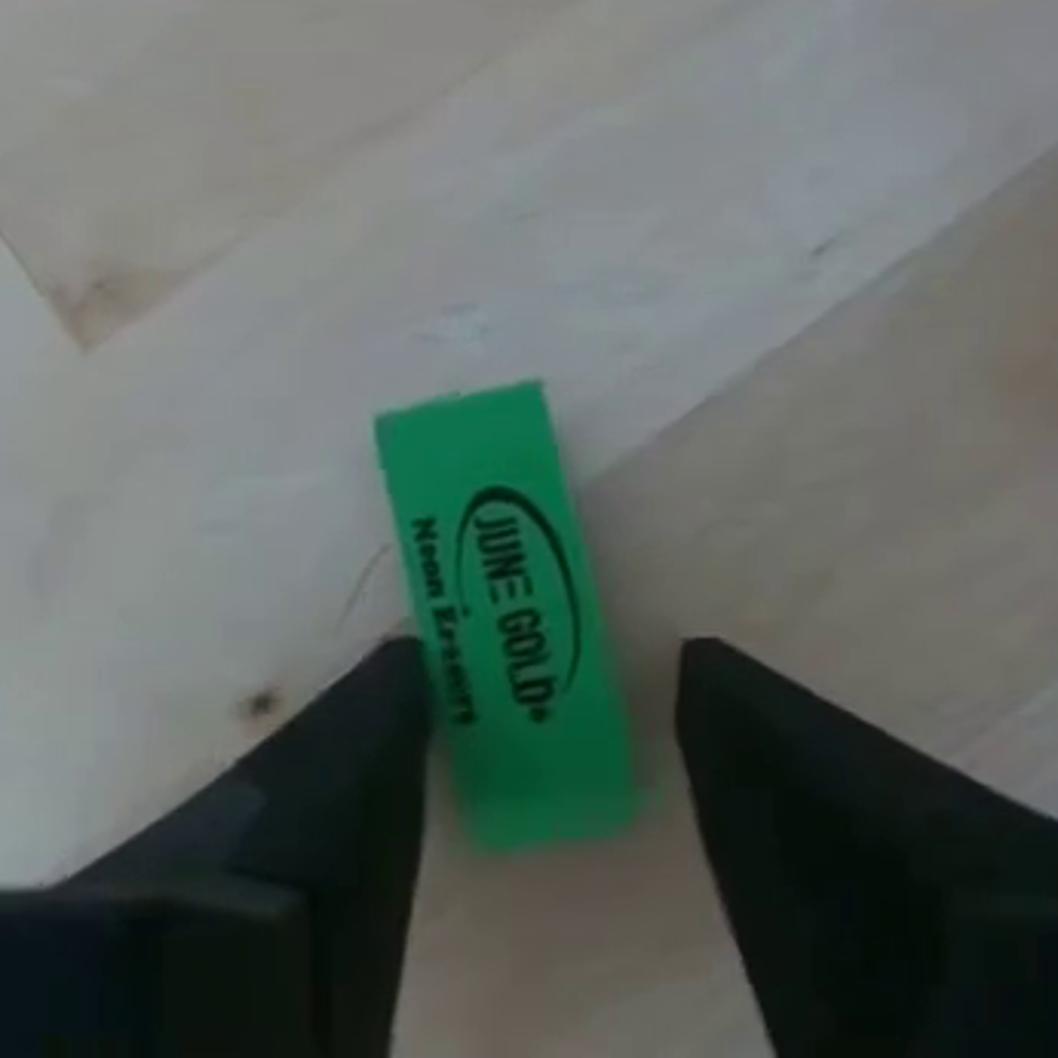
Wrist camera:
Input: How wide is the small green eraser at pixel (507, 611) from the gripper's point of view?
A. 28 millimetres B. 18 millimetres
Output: B
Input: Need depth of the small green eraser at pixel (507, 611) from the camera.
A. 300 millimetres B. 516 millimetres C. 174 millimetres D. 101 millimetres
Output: D
